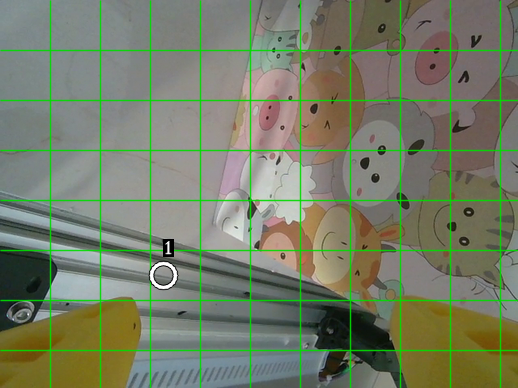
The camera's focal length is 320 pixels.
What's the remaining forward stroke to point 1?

approximately 15.1 centimeters

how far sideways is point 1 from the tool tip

left 8.8 centimeters

